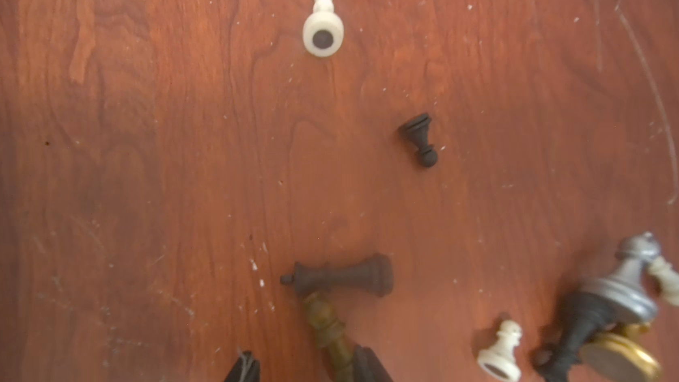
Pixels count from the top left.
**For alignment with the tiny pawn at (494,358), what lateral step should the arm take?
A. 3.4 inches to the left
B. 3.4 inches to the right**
B.

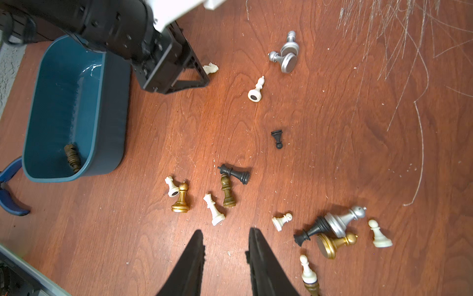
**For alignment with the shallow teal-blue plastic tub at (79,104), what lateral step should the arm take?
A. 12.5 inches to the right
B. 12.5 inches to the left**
B.

